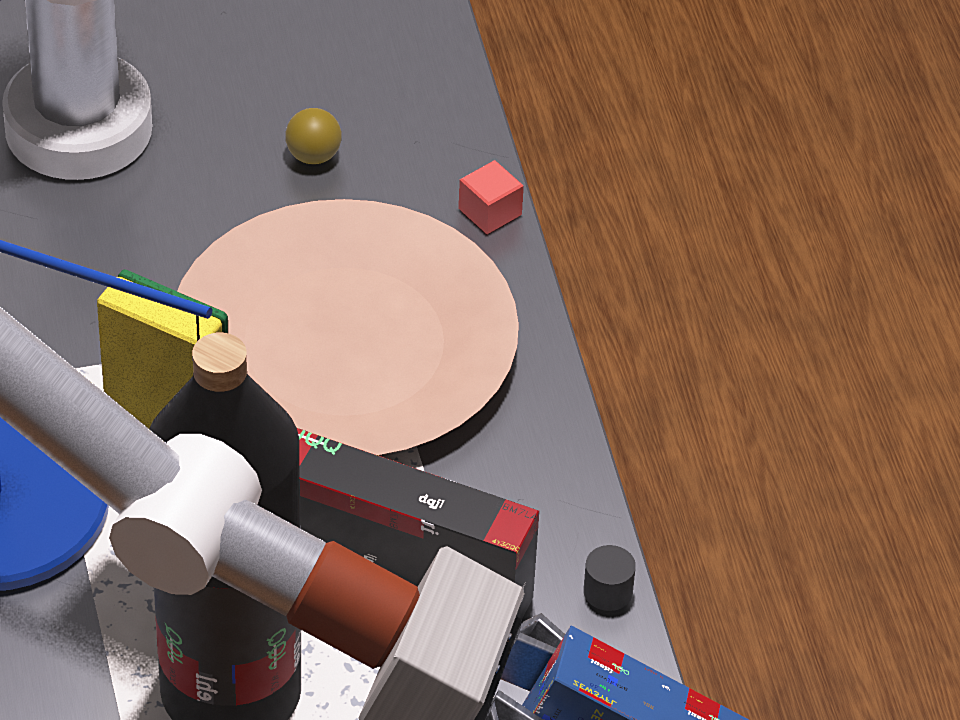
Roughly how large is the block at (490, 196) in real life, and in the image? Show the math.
Real size: about 4.6 cm
Endpoints: (463, 212), (518, 181)
Apparent size = sqrt((518 - 463)^2 + (212 - 181)^2) = 63 px
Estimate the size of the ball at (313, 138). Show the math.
Real size: about 3.9 cm
Endpoints: (313, 108), (313, 163)
Apparent size = 163 - 108 = 55 px
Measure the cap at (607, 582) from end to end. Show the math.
Real size: about 4.1 cm
Endpoints: (605, 610), (612, 545)
Apparent size = sqrt((612 - 605)^2 + (610 - 545)^2) = 65 px
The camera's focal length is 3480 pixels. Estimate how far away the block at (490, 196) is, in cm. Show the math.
Distance from the camera = focal length * real size / apparent size = 3480 * 4.6 / 63 = 254.1 cm
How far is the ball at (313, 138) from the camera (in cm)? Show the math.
Distance from the camera = focal length * real size / apparent size = 3480 * 3.9 / 55 = 246.8 cm
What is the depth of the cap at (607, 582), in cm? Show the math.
Distance from the camera = focal length * real size / apparent size = 3480 * 4.1 / 65 = 219.5 cm
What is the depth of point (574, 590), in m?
2.222
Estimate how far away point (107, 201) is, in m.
2.439
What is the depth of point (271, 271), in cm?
238.8
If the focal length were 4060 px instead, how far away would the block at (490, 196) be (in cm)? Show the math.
Distance from the camera = focal length * real size / apparent size = 4060 * 4.6 / 63 = 296.4 cm
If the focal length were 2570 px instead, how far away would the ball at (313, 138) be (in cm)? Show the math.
Distance from the camera = focal length * real size / apparent size = 2570 * 3.9 / 55 = 182.2 cm
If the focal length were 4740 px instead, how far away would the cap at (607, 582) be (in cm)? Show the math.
Distance from the camera = focal length * real size / apparent size = 4740 * 4.1 / 65 = 299.0 cm
